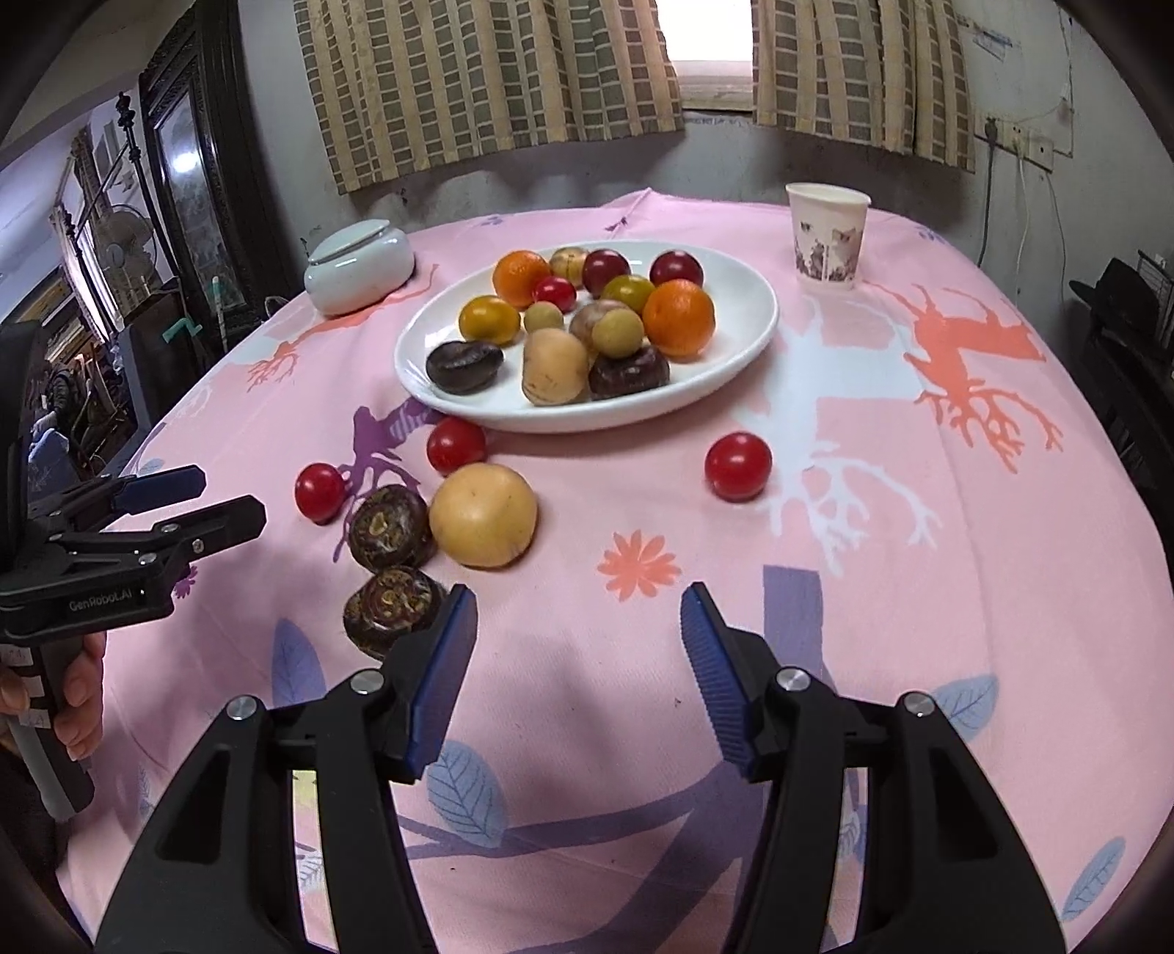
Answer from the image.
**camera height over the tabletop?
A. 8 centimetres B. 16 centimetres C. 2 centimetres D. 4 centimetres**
B. 16 centimetres

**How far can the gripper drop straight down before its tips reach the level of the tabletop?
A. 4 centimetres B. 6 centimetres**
A. 4 centimetres

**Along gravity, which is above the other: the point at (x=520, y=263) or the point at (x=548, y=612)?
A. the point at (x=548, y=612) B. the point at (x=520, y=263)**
B. the point at (x=520, y=263)

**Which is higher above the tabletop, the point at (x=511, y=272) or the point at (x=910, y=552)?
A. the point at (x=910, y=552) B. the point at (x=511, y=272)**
B. the point at (x=511, y=272)

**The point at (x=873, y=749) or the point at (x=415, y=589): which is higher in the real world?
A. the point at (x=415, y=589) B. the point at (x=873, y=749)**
B. the point at (x=873, y=749)

